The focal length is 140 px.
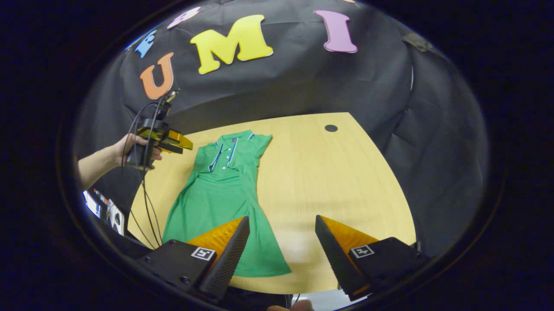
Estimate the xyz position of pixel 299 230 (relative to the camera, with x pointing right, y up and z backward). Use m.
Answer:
(0.049, -0.180, -0.271)

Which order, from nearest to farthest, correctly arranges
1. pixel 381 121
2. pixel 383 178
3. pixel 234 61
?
pixel 383 178 < pixel 234 61 < pixel 381 121

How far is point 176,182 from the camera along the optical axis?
0.428 metres

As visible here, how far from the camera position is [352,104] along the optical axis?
0.556m

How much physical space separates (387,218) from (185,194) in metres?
0.597

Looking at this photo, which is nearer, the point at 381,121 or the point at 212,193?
the point at 212,193

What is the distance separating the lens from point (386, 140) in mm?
661

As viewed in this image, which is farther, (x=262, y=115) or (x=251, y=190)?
(x=262, y=115)

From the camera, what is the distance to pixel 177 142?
0.305 m

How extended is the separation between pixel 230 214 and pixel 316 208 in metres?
0.217

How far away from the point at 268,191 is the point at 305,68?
1.763 ft

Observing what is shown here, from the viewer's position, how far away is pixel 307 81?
49.0 cm

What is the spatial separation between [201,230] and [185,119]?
66.6 cm

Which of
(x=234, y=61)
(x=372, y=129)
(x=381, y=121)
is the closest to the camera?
(x=234, y=61)

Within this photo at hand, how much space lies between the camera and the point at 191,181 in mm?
405

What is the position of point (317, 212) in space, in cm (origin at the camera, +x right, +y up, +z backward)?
(9.4, -14.3, -29.4)

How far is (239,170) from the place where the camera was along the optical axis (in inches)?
16.30

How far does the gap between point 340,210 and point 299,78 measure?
55.7 cm

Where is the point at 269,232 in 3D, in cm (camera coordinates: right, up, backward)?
(-1.9, -18.7, -27.4)

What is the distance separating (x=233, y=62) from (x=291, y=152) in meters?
0.487

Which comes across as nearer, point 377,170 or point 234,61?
point 377,170

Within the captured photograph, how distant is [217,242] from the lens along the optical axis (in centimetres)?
8.4

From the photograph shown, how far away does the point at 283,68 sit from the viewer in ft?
1.442
